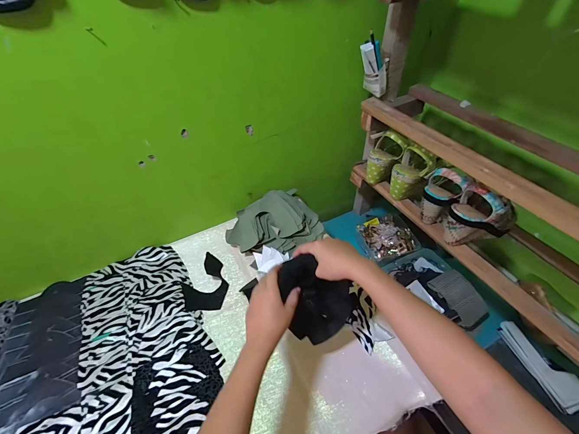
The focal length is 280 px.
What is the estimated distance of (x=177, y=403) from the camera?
0.525m

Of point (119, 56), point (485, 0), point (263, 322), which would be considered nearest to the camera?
point (263, 322)

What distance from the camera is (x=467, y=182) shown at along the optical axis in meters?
0.576

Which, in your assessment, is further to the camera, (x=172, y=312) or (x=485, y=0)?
(x=485, y=0)

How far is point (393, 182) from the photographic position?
702mm

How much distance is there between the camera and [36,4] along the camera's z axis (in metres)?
0.404

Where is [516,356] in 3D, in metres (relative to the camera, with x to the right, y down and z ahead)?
(0.554, 0.340, 0.686)

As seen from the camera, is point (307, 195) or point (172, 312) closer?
point (172, 312)

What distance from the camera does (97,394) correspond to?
53.3 cm

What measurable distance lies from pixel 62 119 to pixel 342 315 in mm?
633

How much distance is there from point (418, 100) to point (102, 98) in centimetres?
74.7

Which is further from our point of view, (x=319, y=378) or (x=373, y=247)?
(x=373, y=247)

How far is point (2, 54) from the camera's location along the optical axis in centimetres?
42.2

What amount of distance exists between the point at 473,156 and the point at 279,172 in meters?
0.482

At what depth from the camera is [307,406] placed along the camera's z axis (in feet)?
1.728

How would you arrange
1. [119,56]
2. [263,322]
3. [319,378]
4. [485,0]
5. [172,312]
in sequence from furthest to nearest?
[485,0]
[172,312]
[319,378]
[119,56]
[263,322]

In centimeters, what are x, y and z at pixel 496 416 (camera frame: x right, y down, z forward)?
(19.1, 18.4, 25.9)

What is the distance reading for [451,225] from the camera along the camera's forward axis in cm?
59.0

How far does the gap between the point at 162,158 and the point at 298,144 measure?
1.195ft

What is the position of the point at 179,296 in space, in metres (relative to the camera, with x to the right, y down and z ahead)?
(-0.264, 0.192, 0.676)

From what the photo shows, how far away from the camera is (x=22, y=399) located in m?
0.527

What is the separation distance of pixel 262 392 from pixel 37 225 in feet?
1.971

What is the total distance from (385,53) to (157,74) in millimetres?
523
